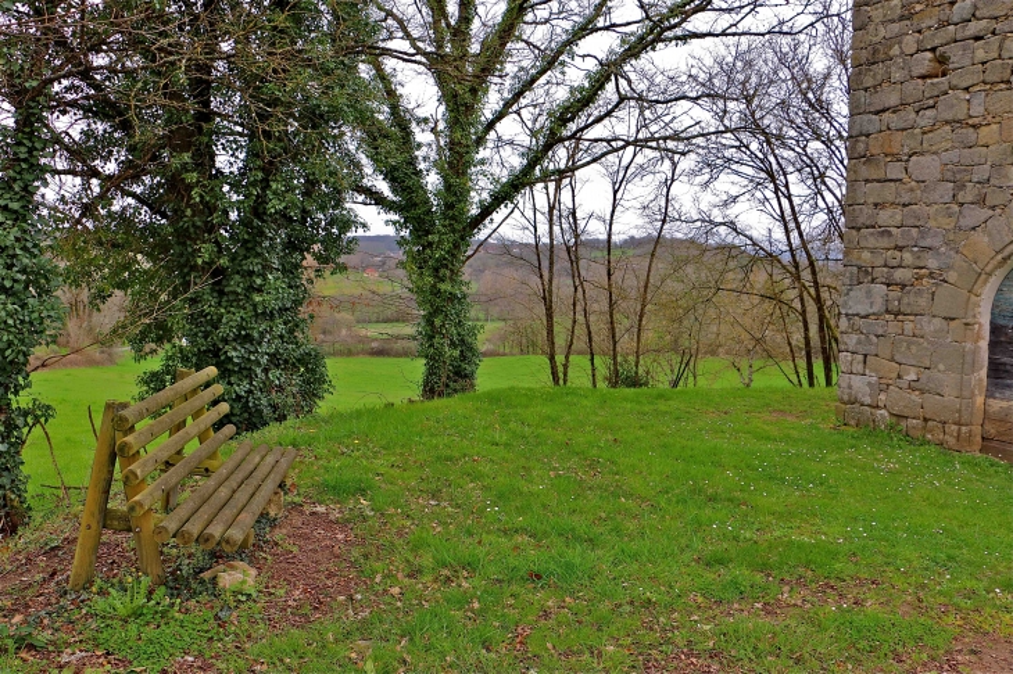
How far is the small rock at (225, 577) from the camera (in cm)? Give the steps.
Edge pixels: (202, 578), (257, 572)
Real size: about 35.2 cm
Size in the image = sqrt((257 - 202)^2 + (578 - 572)^2) = 55 px
Focal length: about 630 px
Distance from the camera = focal length * real size / size in the image = 630 * 35.2 / 55 = 403.2 cm
